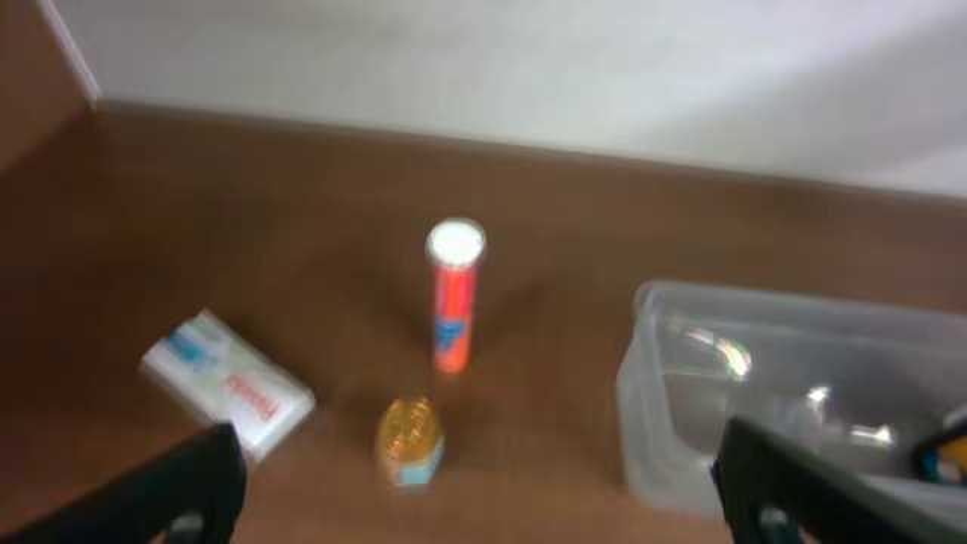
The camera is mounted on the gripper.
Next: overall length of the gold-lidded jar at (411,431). 2.3 in
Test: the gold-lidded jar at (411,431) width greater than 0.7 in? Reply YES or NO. YES
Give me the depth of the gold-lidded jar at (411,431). 12.2 in
